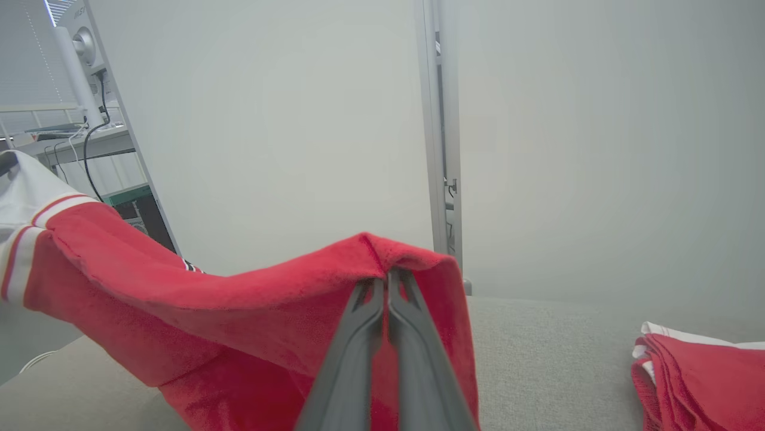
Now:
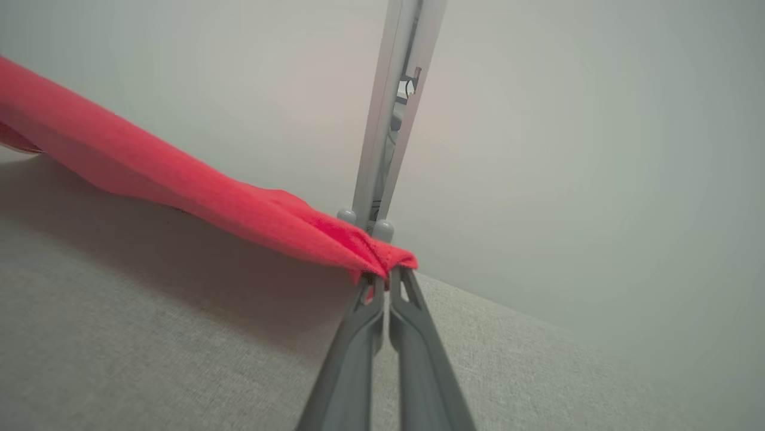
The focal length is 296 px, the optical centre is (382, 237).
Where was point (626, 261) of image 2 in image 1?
[636, 246]
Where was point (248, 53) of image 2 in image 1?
[340, 200]
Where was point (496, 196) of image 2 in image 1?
[524, 233]
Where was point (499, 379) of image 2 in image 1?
[551, 322]
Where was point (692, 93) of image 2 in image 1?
[616, 135]
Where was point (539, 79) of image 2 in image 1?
[520, 159]
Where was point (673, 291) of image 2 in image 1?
[684, 255]
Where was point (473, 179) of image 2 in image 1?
[504, 227]
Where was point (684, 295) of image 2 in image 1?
[693, 255]
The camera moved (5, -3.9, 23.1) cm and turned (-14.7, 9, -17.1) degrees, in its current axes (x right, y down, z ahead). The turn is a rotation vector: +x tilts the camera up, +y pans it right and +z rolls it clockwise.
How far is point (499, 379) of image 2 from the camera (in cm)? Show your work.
Match in image 1: (551, 322)
Lens distortion: small
Corrected for the turn = (551, 322) rotated by (14.7, -9, 17.1) degrees = (470, 276)
Disparity in y = 276 - 379 = -103 px
Pixels from centre = 276 - 237 = 39 px
Depth = (focal length · move down - pixels from centre · move ahead) / disparity = (296 · (-3.9) - 39 · 23.1) / (-103) = (-1154.4 - 900.9) / (-103) = -2055.3 / (-103) = 20.0 cm
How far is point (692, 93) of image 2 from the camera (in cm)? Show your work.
Match in image 1: (616, 135)
Lens distortion: too large to triangulate
Estimated depth ≈ 32.0 cm
